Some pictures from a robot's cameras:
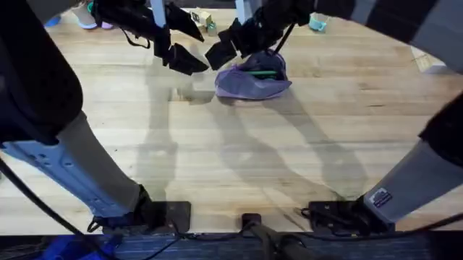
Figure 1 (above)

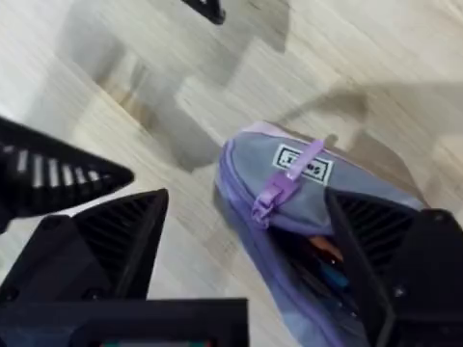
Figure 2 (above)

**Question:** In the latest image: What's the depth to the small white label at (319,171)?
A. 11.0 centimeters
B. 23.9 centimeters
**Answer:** B

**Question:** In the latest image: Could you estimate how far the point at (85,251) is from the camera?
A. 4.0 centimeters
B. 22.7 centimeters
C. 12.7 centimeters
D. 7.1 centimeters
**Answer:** C

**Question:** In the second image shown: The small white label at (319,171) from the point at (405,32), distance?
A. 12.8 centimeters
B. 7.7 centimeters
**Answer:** A

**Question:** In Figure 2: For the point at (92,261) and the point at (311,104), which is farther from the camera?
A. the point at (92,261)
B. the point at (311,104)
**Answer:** B

